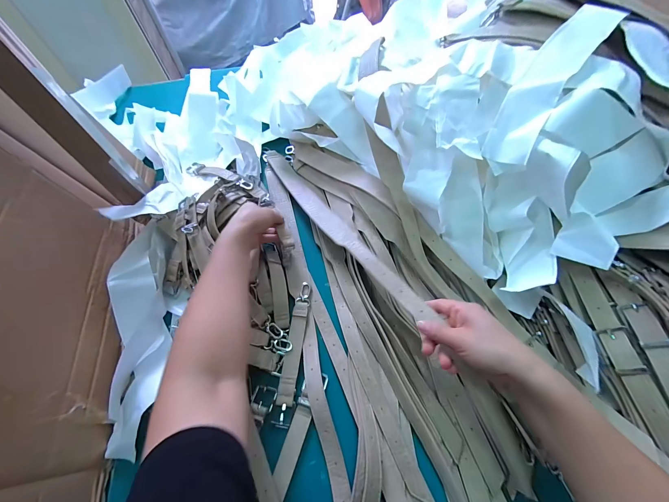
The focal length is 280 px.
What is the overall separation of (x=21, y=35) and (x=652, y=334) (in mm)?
2412

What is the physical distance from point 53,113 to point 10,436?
41.3 centimetres

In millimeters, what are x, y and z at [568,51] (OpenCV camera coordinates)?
(309, -262, 372)

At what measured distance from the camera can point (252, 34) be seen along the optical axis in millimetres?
2144

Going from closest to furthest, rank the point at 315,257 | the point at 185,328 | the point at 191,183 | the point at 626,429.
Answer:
the point at 185,328 → the point at 626,429 → the point at 315,257 → the point at 191,183

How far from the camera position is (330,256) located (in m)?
0.52

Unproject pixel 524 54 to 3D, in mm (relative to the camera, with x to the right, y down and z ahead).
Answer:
(266, -274, 394)

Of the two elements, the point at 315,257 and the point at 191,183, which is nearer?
the point at 315,257

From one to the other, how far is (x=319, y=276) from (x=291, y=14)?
2.50 m

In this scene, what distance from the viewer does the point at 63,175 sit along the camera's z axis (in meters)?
0.45

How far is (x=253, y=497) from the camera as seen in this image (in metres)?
0.21

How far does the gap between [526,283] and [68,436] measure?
2.050 feet

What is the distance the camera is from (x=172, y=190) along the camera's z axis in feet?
1.79

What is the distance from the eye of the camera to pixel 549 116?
13.68 inches

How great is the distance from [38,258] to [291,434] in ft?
1.37

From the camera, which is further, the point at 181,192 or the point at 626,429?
the point at 181,192

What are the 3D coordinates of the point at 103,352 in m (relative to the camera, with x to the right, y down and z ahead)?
(-0.353, 0.155, 0.432)

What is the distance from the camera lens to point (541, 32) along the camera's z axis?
42.7 centimetres

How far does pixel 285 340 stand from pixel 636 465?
1.279ft

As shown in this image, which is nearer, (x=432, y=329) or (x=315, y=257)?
(x=432, y=329)

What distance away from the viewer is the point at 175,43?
2.04 metres

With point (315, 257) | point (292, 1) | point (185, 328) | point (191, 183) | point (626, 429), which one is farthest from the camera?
point (292, 1)

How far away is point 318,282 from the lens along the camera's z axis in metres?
0.50
